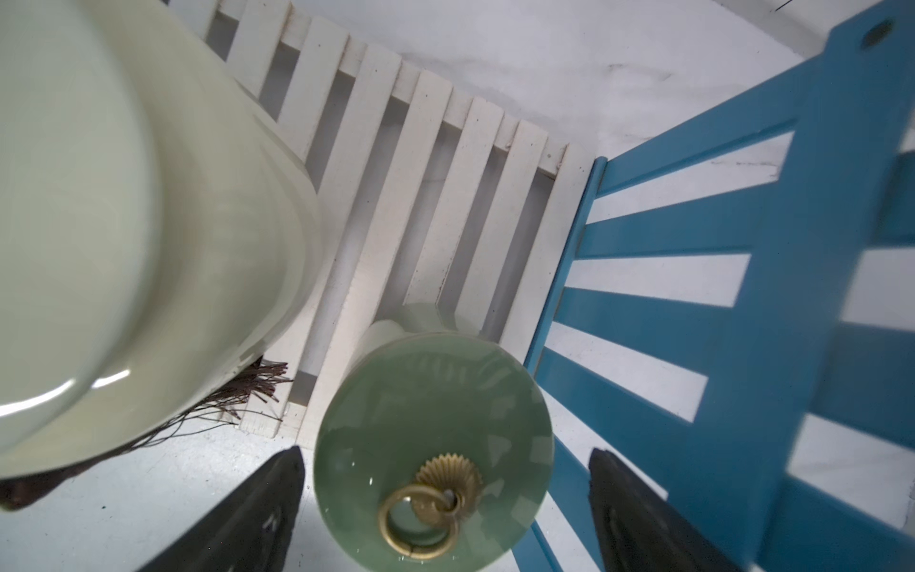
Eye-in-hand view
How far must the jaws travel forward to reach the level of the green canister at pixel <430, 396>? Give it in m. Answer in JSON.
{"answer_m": 0.008}
